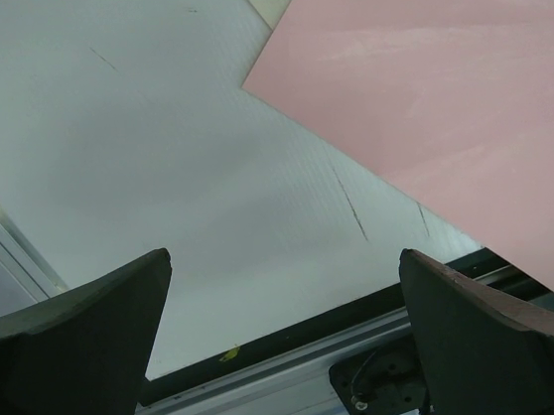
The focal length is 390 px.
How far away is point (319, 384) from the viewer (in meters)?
0.32

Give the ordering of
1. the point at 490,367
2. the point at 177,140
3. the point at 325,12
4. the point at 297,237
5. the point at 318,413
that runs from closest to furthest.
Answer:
the point at 490,367
the point at 325,12
the point at 177,140
the point at 297,237
the point at 318,413

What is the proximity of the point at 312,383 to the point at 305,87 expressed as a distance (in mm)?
232

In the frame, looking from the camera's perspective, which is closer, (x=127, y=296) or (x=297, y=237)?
(x=127, y=296)

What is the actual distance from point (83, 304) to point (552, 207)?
28.0 cm

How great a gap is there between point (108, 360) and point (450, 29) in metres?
0.22

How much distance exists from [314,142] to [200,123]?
0.07 m

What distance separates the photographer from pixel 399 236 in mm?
261

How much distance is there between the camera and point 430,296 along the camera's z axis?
0.12m

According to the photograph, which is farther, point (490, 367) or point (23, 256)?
point (23, 256)

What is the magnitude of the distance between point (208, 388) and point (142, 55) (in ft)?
0.85

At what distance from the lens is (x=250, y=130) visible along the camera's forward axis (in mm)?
233

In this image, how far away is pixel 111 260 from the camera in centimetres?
27.0

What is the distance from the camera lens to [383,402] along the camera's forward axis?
0.32 meters

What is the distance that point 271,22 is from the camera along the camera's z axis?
209 mm

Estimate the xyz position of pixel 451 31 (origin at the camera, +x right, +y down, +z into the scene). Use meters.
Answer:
(0.095, -0.096, 0.209)

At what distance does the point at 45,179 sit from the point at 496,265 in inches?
12.20

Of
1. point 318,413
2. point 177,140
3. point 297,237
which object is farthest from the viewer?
point 318,413

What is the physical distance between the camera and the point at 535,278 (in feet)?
0.90

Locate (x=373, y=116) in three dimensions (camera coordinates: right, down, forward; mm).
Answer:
(57, -53, 228)

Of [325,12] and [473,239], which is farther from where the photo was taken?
[473,239]

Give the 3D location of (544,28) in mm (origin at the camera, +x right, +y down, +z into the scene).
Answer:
(147, -98, 208)

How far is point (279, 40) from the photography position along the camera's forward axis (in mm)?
212
